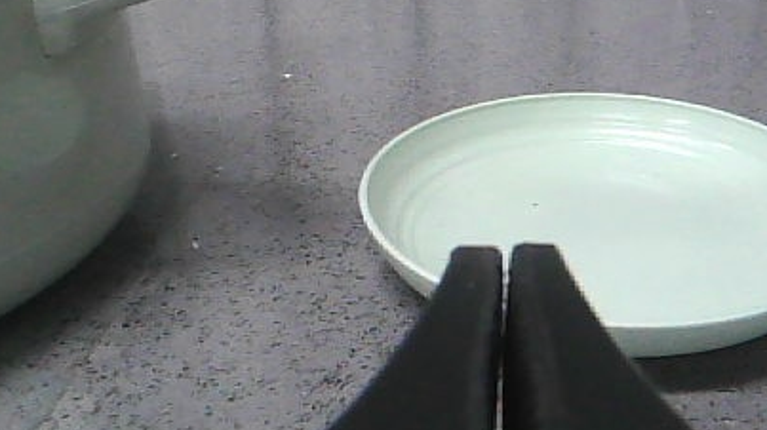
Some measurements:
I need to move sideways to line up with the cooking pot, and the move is 154 mm left.
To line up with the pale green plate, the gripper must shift right.
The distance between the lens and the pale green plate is 398 mm.
